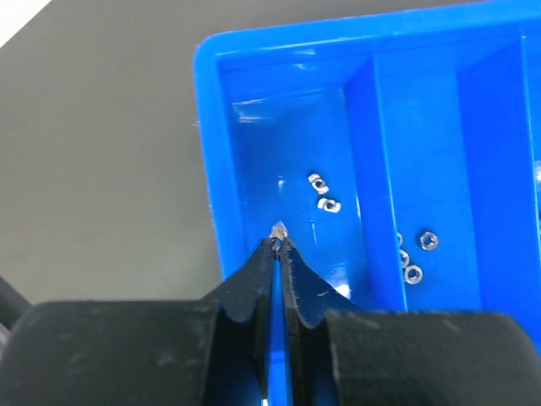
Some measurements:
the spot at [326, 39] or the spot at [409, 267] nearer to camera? The spot at [326, 39] is nearer the lens.
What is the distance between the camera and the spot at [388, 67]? The depth is 20 cm.
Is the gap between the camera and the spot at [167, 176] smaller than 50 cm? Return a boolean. True
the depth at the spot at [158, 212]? About 23 cm from the camera.
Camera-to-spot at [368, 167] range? Roughly 21 cm.
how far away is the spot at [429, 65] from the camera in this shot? Roughly 21 cm.
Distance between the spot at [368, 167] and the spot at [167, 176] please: I'd say 14 cm.
